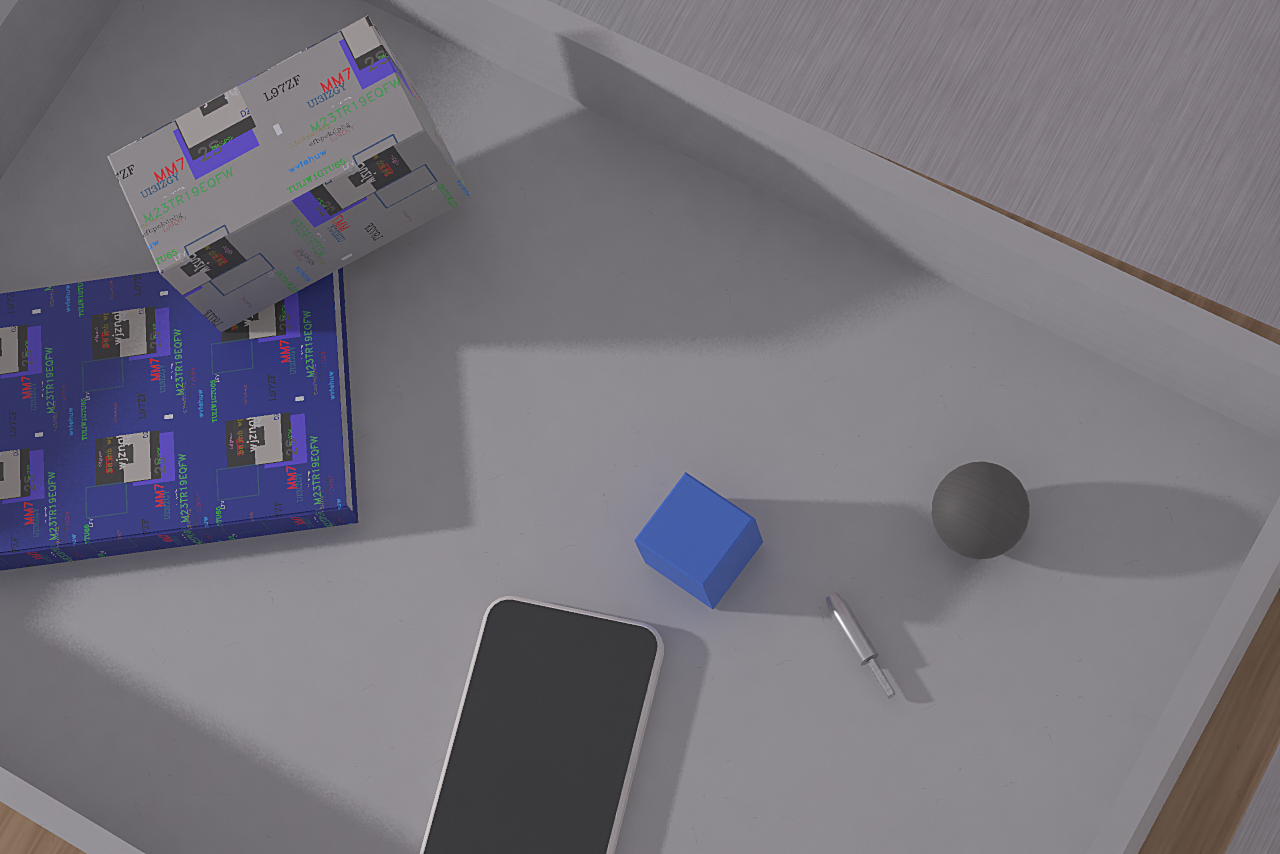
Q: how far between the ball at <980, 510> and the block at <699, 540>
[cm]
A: 11.4cm
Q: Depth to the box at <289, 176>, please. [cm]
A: 115.0cm
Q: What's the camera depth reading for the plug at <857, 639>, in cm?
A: 114.8cm
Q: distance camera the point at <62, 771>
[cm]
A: 118.7cm
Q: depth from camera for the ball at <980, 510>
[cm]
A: 112.7cm
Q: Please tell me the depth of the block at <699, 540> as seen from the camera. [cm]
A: 114.3cm
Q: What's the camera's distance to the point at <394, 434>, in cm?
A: 121.6cm
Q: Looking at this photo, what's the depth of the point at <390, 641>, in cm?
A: 118.5cm
